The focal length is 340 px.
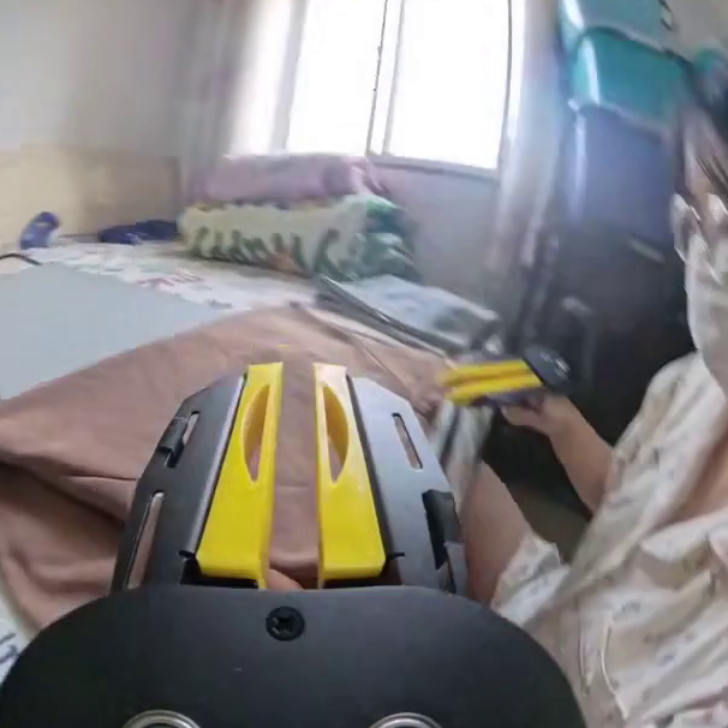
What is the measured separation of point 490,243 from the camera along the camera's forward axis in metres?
1.727

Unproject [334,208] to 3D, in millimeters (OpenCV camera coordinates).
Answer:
(-112, -692, 1410)

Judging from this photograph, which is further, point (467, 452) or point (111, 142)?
point (111, 142)

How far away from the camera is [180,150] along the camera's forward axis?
2471 mm

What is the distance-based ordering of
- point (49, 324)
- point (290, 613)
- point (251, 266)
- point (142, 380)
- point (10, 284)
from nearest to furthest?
point (290, 613), point (142, 380), point (49, 324), point (10, 284), point (251, 266)

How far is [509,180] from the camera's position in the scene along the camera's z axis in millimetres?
1519

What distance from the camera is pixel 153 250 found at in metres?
1.763

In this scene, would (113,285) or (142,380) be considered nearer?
(142,380)

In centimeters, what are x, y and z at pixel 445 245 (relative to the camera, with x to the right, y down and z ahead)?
(49.6, -68.9, 192.2)

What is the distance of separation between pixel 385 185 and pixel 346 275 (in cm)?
91.7

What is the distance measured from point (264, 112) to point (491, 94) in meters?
1.709

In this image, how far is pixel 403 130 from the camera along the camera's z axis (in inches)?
81.15

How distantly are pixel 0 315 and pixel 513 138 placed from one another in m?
2.233

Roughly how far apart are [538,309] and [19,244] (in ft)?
9.961

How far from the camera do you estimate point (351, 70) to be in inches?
78.74

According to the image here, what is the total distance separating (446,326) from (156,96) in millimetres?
3282

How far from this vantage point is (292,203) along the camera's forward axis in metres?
1.527

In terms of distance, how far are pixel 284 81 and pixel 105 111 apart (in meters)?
1.542

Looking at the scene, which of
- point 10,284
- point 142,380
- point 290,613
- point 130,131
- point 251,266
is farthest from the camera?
point 130,131

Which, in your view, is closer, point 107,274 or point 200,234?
point 107,274

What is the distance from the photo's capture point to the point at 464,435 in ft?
2.126

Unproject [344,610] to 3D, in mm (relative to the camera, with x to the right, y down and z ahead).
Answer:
(-2, 42, 49)

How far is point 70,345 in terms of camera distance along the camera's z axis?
0.511 meters
